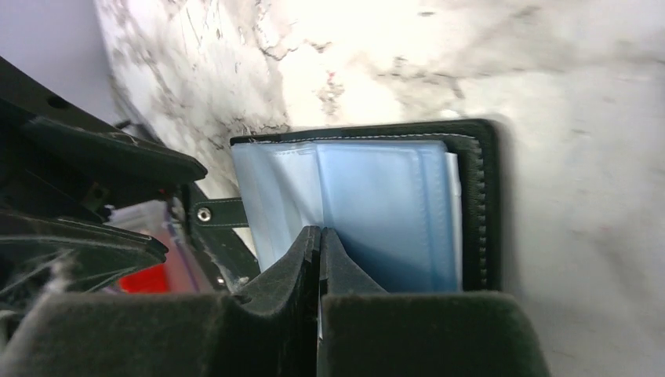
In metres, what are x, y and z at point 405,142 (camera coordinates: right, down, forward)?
(0.021, -0.014, 0.099)

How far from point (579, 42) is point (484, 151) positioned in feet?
0.094

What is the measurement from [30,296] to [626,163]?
232mm

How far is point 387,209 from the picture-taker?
11.0 cm

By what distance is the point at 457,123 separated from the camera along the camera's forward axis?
0.289ft

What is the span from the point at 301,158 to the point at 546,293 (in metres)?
0.095

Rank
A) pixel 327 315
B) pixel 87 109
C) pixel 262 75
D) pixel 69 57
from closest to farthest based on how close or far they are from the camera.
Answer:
pixel 327 315, pixel 262 75, pixel 69 57, pixel 87 109

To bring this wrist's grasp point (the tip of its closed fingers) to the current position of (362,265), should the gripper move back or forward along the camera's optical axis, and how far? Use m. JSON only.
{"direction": "back", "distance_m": 0.021}

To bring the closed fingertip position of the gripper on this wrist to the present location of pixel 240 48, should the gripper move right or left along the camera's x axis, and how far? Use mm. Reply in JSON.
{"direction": "left", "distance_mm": 44}

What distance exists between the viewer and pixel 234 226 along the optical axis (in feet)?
0.747

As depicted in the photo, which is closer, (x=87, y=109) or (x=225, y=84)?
(x=225, y=84)

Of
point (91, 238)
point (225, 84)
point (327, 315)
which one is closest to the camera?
point (327, 315)

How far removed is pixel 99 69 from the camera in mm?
570

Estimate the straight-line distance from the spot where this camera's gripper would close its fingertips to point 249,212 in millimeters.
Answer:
67

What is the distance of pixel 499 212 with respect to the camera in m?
0.087

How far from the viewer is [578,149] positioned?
71mm

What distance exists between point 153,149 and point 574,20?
6.93 inches

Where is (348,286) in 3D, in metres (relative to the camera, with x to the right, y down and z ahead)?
(0.003, 0.023, 0.082)

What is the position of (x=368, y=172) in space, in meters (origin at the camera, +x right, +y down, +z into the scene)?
(0.011, -0.006, 0.112)

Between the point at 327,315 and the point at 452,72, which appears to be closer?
the point at 327,315

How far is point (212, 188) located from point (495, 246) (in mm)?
246

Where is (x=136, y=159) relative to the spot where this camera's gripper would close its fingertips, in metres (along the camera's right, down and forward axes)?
(-0.098, -0.035, 0.027)

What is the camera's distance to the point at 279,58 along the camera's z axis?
0.493 ft

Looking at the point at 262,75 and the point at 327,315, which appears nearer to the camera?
the point at 327,315

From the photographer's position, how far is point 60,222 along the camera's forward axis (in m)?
0.140

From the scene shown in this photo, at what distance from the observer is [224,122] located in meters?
0.224

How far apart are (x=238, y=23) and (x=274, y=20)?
35 mm
